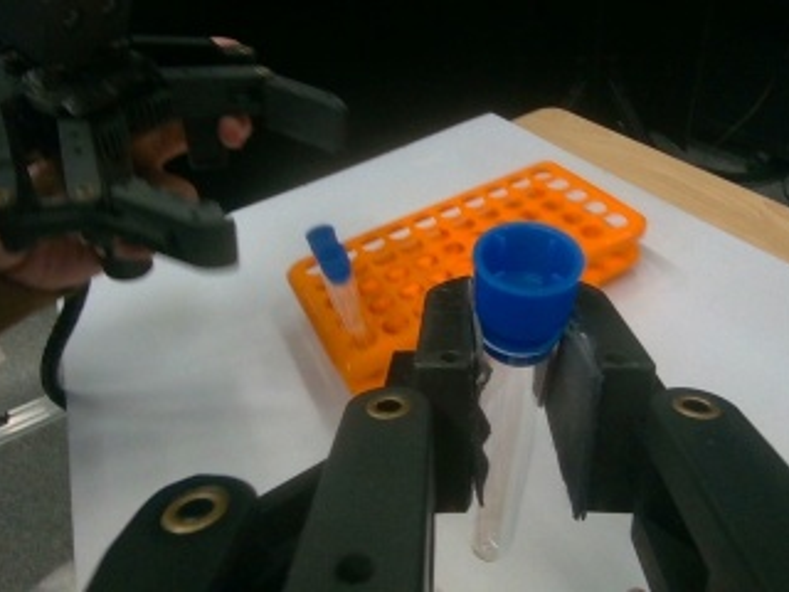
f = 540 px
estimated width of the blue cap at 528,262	0.6 inches
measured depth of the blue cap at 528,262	3.2 inches
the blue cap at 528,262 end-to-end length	0.8 inches
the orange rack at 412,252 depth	15.4 inches
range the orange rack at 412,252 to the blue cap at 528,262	12.3 inches
